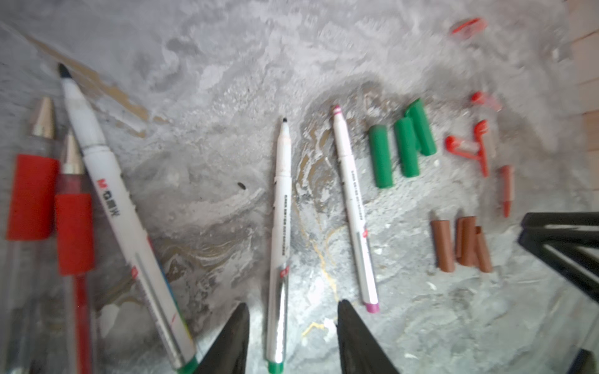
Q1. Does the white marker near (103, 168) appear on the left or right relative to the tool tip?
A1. left

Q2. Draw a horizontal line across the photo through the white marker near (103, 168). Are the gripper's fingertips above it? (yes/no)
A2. no

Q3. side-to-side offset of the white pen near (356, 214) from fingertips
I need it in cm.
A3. 4.0 cm to the right

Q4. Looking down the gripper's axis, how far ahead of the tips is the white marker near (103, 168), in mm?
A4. 17 mm

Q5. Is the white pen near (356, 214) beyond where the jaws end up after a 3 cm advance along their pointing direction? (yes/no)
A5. yes

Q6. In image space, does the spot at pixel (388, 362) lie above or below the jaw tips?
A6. below

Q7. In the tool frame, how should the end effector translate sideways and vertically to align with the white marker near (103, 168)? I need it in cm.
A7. 7.7 cm to the left, 5.8 cm up

